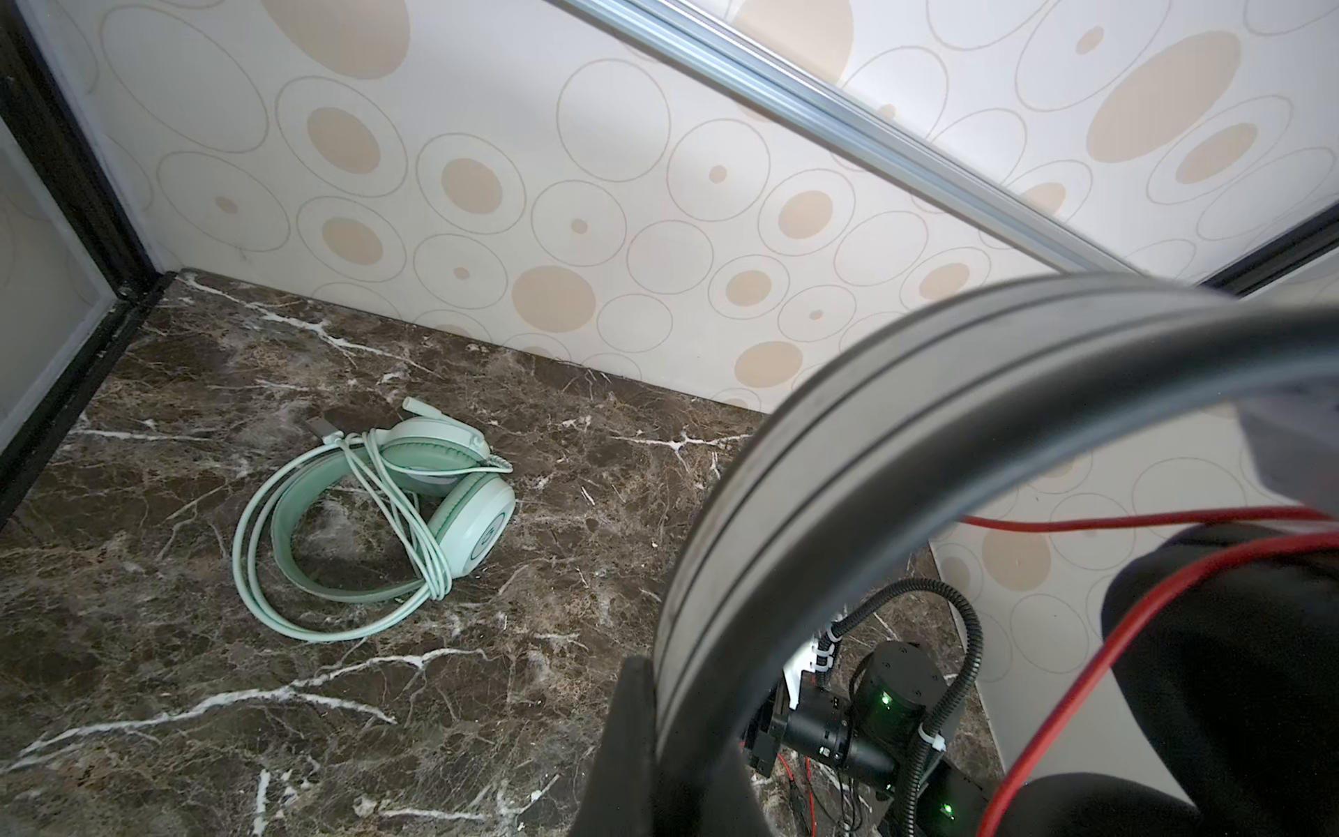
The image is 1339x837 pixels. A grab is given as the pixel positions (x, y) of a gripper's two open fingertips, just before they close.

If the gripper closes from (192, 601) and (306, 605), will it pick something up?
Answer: No

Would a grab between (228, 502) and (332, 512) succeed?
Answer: Yes

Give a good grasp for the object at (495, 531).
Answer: [[276, 613], [349, 571]]

